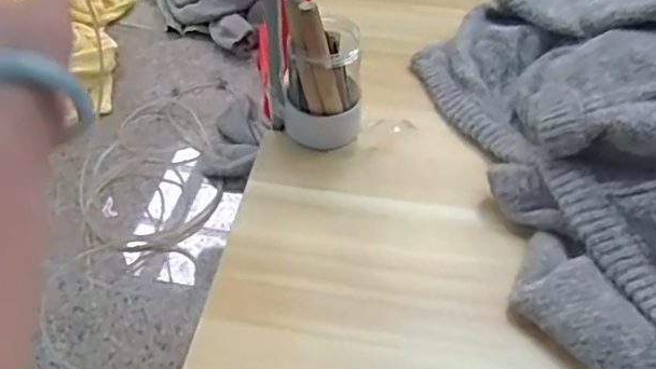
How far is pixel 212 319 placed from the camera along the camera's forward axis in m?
0.509

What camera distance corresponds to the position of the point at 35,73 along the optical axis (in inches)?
11.38

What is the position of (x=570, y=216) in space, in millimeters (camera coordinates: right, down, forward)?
(208, 27, 532)

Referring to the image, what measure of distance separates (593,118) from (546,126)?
4.3 cm

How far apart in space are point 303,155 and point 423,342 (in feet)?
0.793

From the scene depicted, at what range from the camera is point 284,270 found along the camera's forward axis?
0.551 metres

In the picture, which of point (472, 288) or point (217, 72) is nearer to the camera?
point (472, 288)

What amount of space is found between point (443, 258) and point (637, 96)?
0.213m

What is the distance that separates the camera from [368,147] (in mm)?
650

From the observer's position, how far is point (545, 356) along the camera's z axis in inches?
19.51

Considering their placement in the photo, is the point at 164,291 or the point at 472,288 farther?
the point at 164,291

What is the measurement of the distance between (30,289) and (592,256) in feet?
1.405

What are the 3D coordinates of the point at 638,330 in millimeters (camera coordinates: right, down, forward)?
(232, 109, 465)

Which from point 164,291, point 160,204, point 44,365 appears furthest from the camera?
point 160,204

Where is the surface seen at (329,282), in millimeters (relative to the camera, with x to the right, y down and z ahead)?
(1, 87, 548)

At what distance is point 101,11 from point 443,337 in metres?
1.793

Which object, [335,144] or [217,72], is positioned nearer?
[335,144]

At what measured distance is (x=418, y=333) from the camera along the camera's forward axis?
1.688ft

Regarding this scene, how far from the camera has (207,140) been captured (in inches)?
64.46

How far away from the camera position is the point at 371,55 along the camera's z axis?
767mm

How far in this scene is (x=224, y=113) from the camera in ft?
5.511

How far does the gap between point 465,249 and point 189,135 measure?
121.5cm

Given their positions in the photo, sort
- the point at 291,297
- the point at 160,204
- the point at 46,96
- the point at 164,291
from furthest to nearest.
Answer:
the point at 160,204 > the point at 164,291 > the point at 291,297 > the point at 46,96
